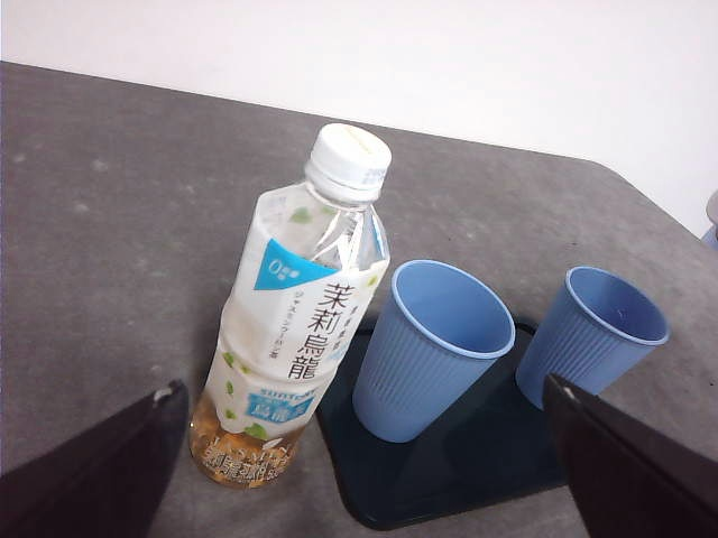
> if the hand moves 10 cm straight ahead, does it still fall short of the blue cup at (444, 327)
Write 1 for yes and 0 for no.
1
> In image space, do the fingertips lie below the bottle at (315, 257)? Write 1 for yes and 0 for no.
1
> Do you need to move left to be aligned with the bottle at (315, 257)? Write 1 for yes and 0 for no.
1
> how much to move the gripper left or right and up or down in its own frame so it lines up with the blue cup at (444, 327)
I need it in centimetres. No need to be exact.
5 cm right and 10 cm down
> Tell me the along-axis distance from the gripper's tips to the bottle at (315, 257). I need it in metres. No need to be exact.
0.08 m
